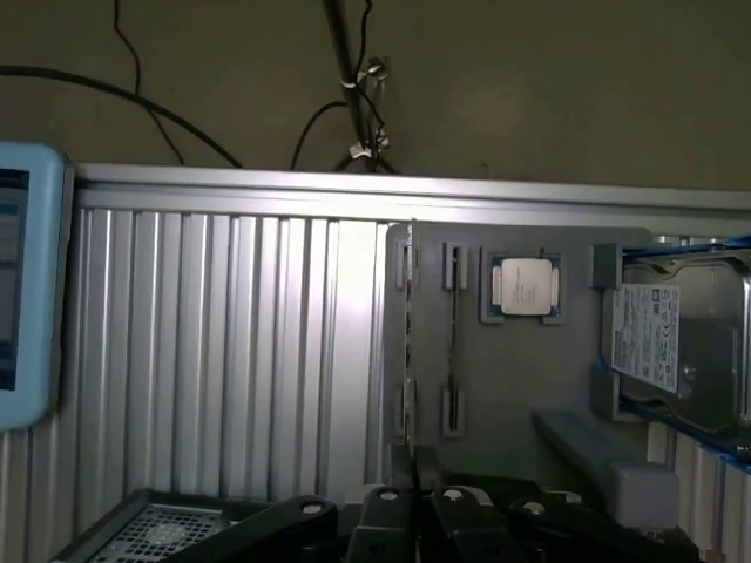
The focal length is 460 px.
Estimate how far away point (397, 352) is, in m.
0.357
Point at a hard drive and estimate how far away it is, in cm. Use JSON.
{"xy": [676, 323], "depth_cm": 25.8}
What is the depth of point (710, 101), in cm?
118.2
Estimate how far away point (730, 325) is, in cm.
21.9
